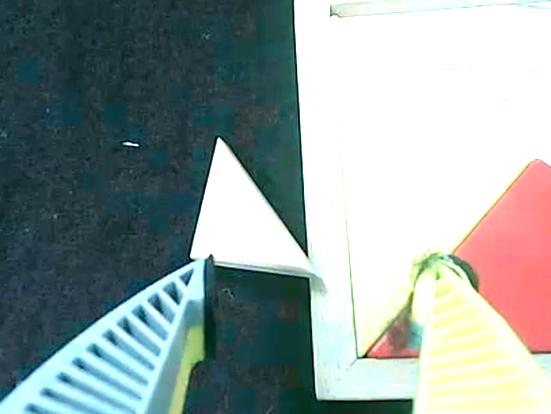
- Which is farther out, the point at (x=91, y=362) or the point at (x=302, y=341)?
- Probably the point at (x=302, y=341).
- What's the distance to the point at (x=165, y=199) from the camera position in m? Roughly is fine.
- Depth: 0.17m.
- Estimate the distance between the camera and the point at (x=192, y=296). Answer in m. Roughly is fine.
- The camera is 0.11m from the point at (x=192, y=296).
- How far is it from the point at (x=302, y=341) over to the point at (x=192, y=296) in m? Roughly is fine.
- The distance is about 0.05m.
